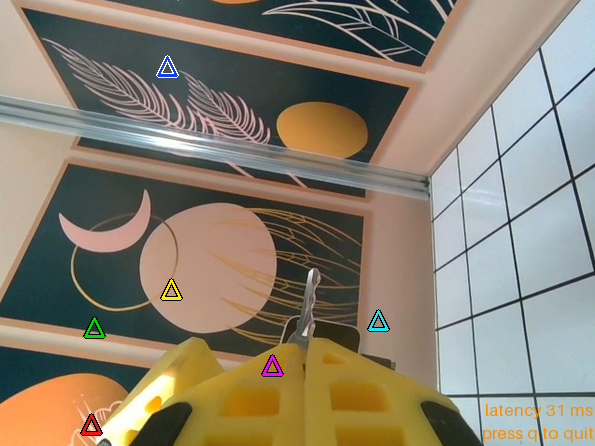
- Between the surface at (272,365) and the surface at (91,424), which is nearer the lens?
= surface at (272,365)
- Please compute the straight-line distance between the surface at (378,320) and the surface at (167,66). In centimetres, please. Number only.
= 57.3
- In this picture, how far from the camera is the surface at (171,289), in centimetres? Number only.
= 65.0
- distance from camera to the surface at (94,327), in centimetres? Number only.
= 60.6
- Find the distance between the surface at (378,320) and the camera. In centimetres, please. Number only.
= 67.1
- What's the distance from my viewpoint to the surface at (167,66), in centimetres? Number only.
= 61.2
